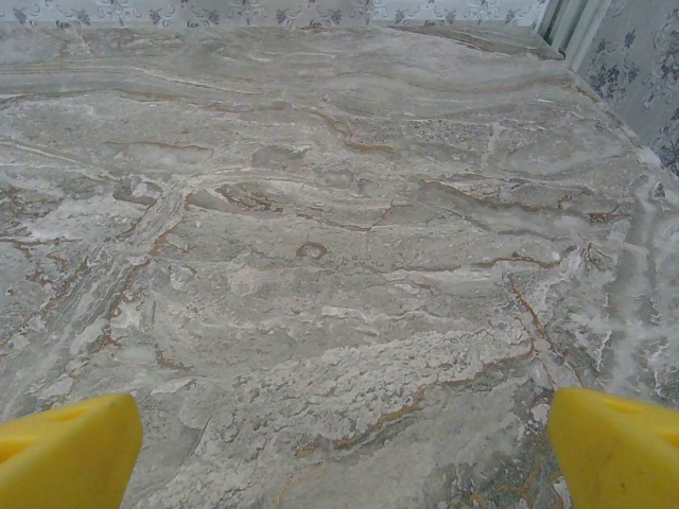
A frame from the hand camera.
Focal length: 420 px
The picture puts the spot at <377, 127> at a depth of 27.6 cm.
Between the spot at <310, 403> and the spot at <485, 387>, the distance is 7.0 cm.
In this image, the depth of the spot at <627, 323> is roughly 18.7 cm.
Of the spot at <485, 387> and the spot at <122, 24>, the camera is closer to the spot at <485, 387>.
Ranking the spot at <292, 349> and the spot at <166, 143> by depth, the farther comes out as the spot at <166, 143>.
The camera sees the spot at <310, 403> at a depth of 15.8 cm.
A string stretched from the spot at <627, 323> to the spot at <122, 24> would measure 44.8 cm.
